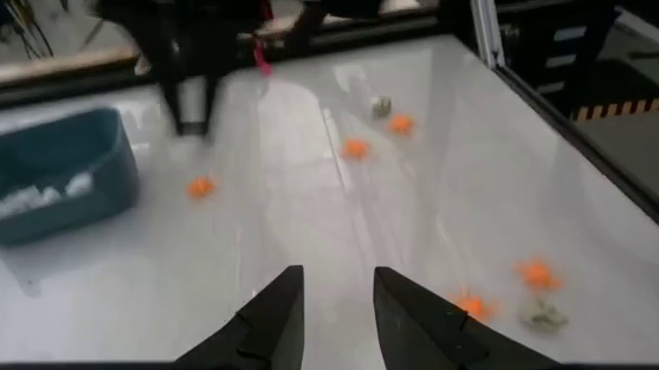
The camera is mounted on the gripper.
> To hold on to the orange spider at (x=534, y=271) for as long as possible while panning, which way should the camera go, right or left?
right
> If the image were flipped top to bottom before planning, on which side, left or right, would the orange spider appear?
right
